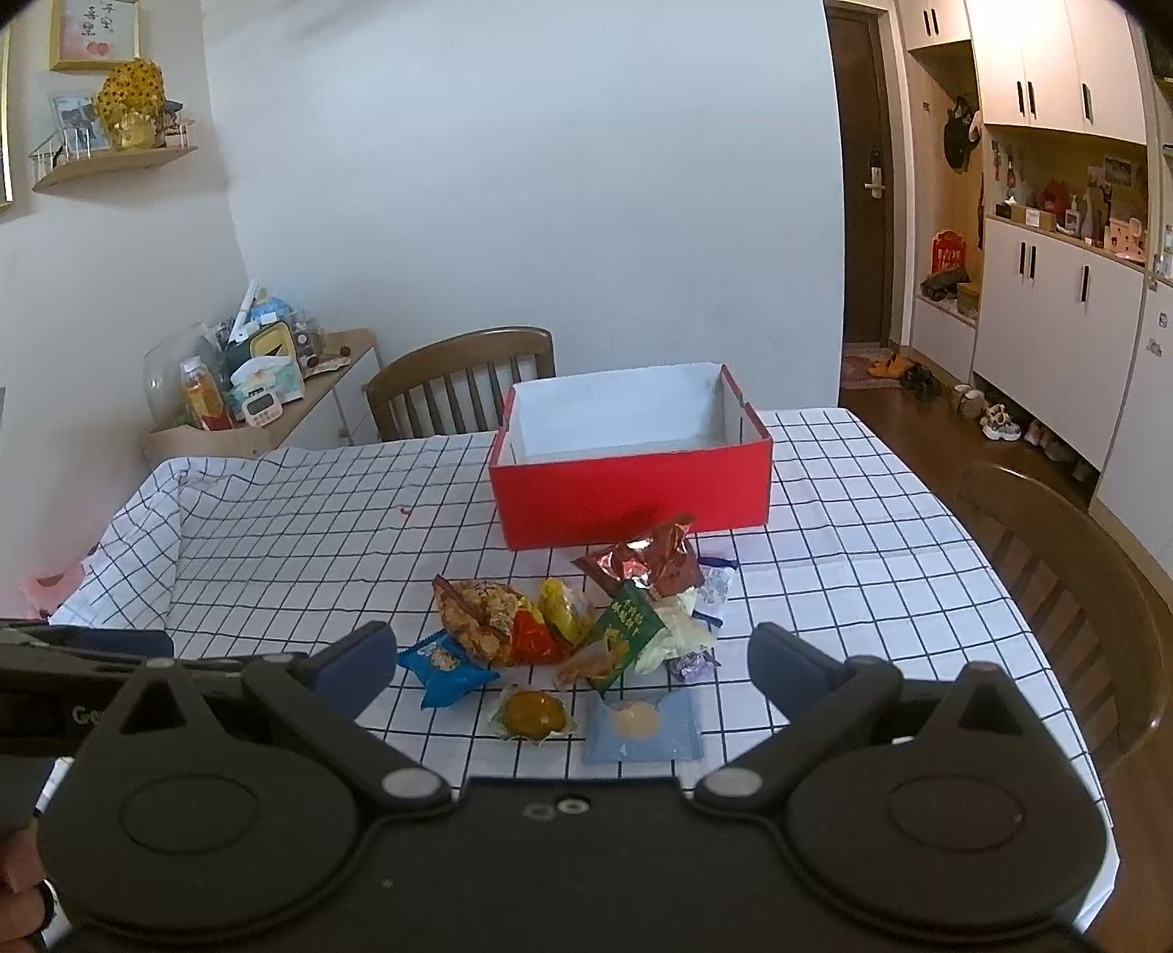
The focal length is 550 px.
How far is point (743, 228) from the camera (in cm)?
122.7
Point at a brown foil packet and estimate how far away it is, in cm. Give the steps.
Location: (661, 564)
Edge pixels: (633, 540), (657, 599)
Span in the image = √((657 − 633)² + (599 − 540)²) = 64 px
Physical span ≈ 5.3 cm
Distance from the camera = focal length × physical span ÷ span in the image = 550 × 5.3 ÷ 64 = 45.5 cm
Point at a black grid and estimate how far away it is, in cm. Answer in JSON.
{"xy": [283, 550], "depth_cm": 64.8}
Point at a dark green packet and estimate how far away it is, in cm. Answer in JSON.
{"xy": [629, 623], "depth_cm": 41.1}
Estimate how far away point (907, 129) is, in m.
2.04
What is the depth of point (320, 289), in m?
1.31
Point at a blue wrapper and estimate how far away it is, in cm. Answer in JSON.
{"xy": [637, 729], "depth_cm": 39.0}
